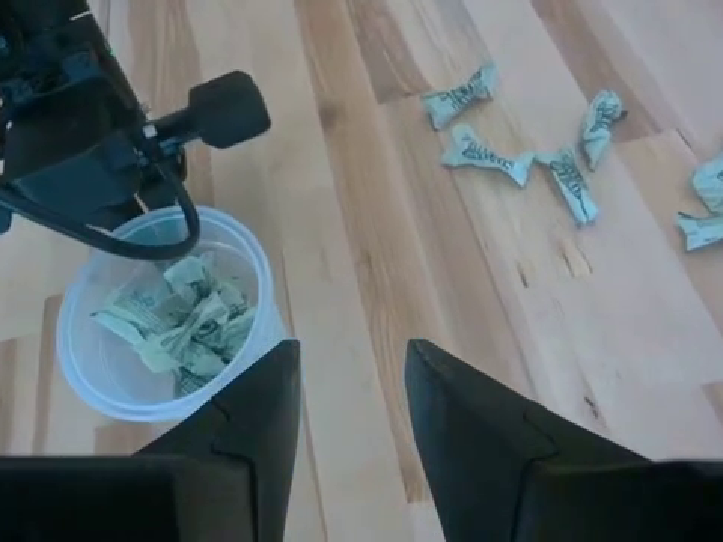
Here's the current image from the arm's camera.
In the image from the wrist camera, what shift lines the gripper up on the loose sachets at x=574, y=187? Right: 14.8 cm, up: 0.3 cm
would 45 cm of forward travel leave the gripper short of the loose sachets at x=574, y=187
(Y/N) N
